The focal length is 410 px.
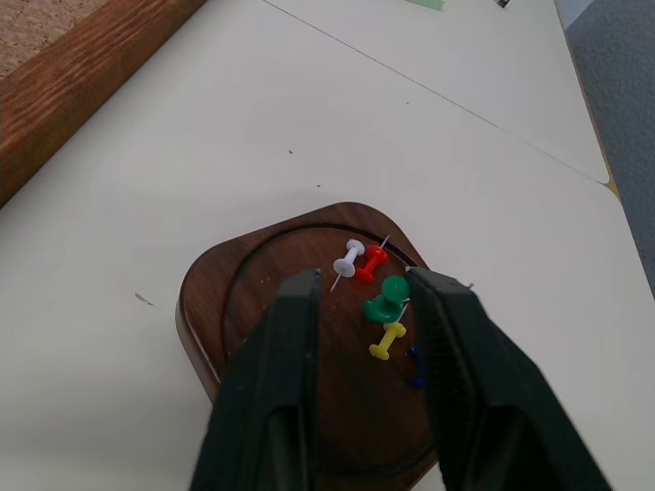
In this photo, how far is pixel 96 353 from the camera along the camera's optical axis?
0.113 m

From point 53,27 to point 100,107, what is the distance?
3.4 cm

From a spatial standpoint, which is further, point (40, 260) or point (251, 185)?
point (251, 185)

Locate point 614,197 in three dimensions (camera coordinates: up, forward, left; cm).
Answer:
(3.5, 28.3, -20.8)

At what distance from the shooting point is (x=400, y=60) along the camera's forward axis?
26.4 cm

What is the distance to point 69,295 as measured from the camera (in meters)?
0.117

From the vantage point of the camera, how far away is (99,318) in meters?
0.117

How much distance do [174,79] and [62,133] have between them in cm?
5.6

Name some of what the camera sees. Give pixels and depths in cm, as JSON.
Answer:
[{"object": "tray", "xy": [241, 297], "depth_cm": 12.4}]

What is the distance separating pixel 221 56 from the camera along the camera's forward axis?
0.192 metres

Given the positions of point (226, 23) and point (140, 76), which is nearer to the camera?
point (140, 76)

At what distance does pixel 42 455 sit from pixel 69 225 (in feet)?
0.212

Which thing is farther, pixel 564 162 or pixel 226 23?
pixel 564 162

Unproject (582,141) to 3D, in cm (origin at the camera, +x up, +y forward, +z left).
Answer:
(8.0, 30.3, -19.8)

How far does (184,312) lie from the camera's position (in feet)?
0.377

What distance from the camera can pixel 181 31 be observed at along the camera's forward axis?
0.623ft

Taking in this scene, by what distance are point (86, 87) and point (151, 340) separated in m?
0.091

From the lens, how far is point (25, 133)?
11.9cm
